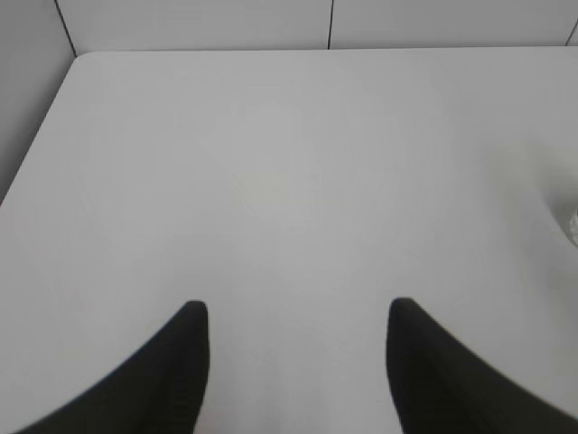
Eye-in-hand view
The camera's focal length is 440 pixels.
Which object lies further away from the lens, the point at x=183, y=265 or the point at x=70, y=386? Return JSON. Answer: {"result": "point at x=183, y=265"}
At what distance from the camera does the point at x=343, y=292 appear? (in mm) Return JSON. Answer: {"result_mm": 411}
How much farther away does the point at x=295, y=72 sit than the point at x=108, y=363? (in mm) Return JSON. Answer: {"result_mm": 306}
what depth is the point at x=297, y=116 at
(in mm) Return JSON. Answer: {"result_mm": 596}
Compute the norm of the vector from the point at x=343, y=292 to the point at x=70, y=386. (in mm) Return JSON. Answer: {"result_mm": 237}
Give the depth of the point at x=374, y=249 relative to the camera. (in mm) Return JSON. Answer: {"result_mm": 446}
